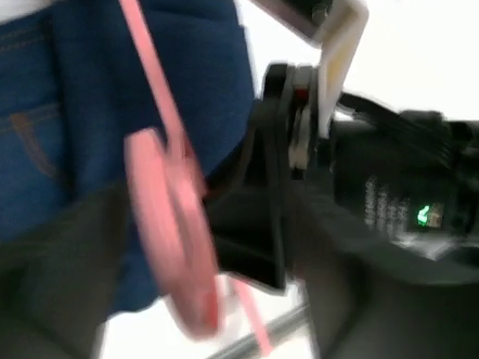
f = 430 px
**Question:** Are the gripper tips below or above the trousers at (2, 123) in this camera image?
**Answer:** Below

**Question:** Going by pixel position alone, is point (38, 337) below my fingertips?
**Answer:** Yes

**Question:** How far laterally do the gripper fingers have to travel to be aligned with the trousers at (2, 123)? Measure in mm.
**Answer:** 122 millimetres to the left

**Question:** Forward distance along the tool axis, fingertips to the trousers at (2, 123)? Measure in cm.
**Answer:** About 8.3 centimetres

